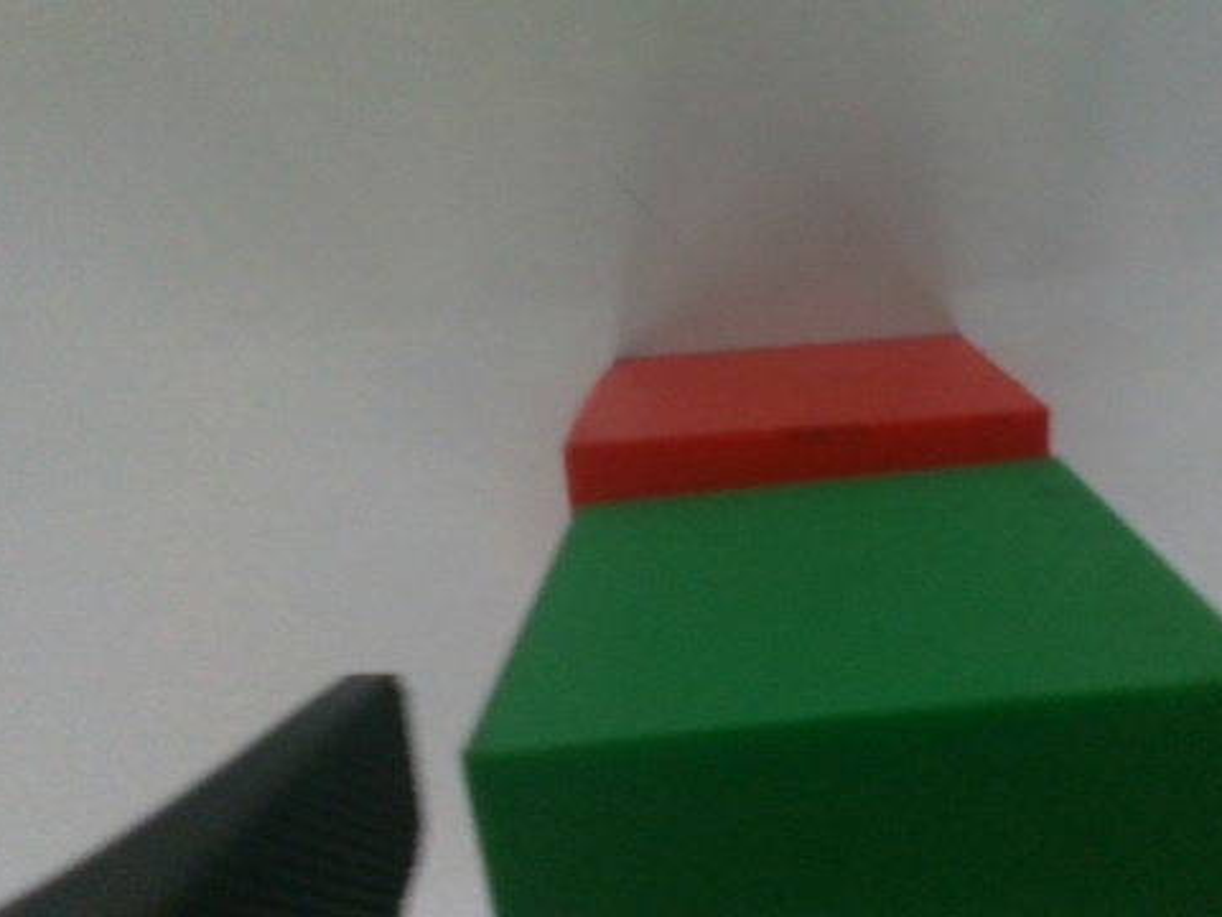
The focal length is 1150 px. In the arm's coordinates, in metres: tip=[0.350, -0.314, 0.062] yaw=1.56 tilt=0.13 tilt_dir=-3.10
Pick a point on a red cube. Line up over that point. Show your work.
Red cube: at (805, 419)
Going straight down, the gripper lands at: (795, 566)
Error right in the picture ≈ 0.002 m
Error up in the picture ≈ 0.030 m
Picture right, in the arm's axes = (cos(yaw), sin(yaw)) = (cos(1.56), sin(1.56)) = (0.011, 1.000)
Picture up, in the arm's axes = (-sin(yaw), cos(yaw)) = (-1.000, 0.011)
Move = error right · picture right + error up · picture up = 0.002 · (0.011, 1.000) + 0.030 · (-1.000, 0.011) = (-0.030, 0.002) m
New position = tip + move = (0.350, -0.314) + (-0.030, 0.002) = (0.320, -0.312) m
Distance to move = √((-0.030)² + 0.002²) = 0.030 m
Lined up before moving (within 0.02 m)? 0.030 ≥ 0.02, so no
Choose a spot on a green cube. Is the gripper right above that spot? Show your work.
Green cube: at (874, 676)
Going straight down, the gripper lands at: (795, 566)
Error right in the picture ≈ 0.005 m
Error up in the picture ≈ 0.020 m, after correcting for the viewing angle (in raw pixels, the point is below the landing spot)
Picture right, in the arm's axes = (cos(yaw), sin(yaw)) = (cos(1.56), sin(1.56)) = (0.011, 1.000)
Picture up, in the arm's axes = (-sin(yaw), cos(yaw)) = (-1.000, 0.011)
Move = error right · picture right + error up · picture up = 0.005 · (0.011, 1.000) + 0.020 · (-1.000, 0.011) = (-0.020, 0.005) m
New position = tip + move = (0.350, -0.314) + (-0.020, 0.005) = (0.330, -0.309) m
Distance to move = √((-0.020)² + 0.005²) = 0.021 m
Lined up (within 0.02 m)? 0.021 ≥ 0.02, so no
